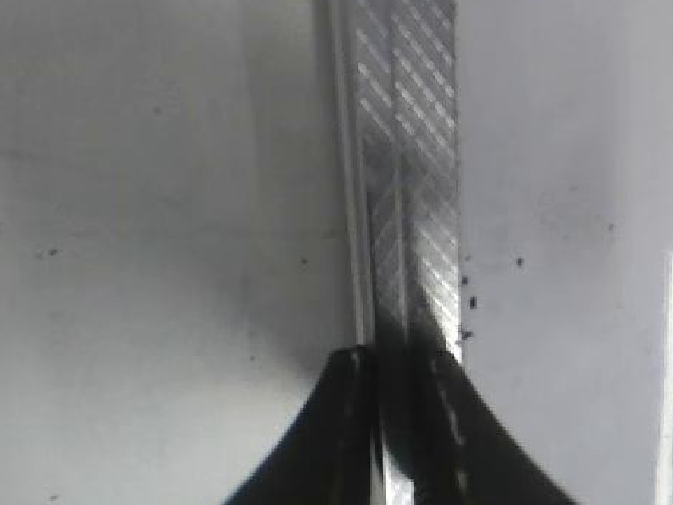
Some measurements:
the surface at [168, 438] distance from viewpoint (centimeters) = 13
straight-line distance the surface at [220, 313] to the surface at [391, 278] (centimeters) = 3
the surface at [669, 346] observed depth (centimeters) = 14
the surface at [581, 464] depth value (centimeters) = 14
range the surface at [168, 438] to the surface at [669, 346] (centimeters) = 9
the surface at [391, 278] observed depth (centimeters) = 11
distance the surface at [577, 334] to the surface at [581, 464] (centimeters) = 3
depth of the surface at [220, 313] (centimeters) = 12
